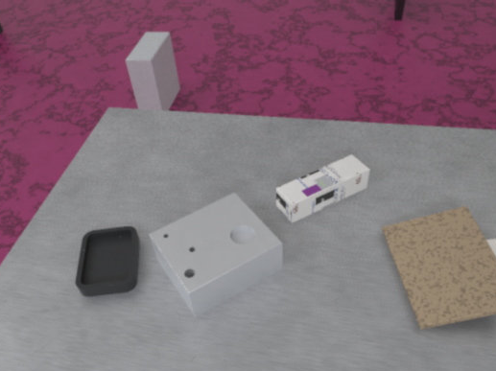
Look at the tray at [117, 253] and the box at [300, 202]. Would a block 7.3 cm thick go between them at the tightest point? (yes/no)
Yes
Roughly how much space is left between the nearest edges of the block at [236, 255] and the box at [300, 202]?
4.2 cm
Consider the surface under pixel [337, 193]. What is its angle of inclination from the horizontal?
90°
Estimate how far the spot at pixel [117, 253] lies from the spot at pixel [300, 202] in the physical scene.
19.2 cm
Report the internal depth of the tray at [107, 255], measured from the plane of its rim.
0.8 cm
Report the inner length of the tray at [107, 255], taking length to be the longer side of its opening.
6.5 cm
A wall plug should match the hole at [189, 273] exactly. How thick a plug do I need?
1.0 cm
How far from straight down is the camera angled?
47°
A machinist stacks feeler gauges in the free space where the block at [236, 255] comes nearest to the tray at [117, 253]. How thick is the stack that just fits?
1.9 cm
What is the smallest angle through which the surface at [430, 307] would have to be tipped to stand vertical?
77°
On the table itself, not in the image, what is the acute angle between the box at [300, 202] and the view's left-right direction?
30°
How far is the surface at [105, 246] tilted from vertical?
90°
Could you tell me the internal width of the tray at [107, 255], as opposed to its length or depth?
4.7 cm
